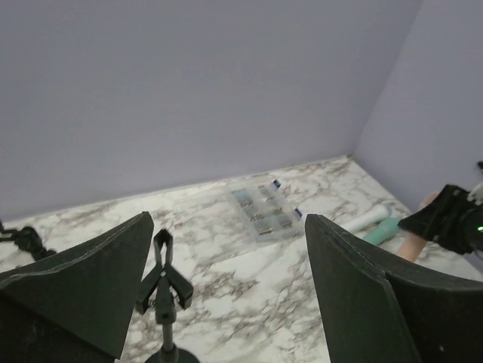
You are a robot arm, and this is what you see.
1. Robot self-check: advance 3.7 centimetres in gripper direction; still short of the black clip stand at pixel (163, 277)?
(a) Yes (b) No
(b) No
2. what sideways move puts the gripper in line with the black clip stand at pixel (163, 277)?
(a) right 6.5 centimetres (b) left 6.5 centimetres
(b) left 6.5 centimetres
3. What's the left-right separation from the fingertips to the small black tripod at pixel (27, 240)?
(a) right 29.2 centimetres (b) left 29.2 centimetres
(b) left 29.2 centimetres
